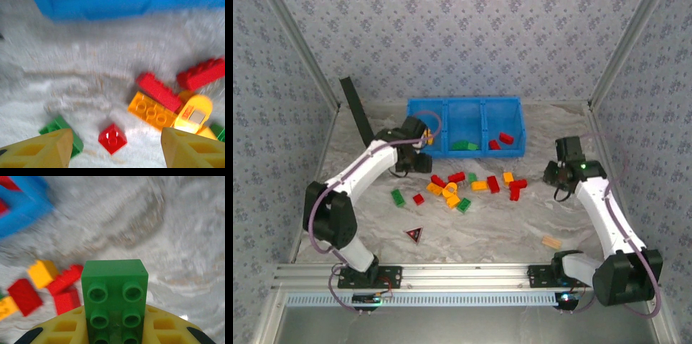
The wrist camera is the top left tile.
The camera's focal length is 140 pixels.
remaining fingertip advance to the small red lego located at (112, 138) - 8 cm
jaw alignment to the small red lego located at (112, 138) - 0 cm left; 9 cm down
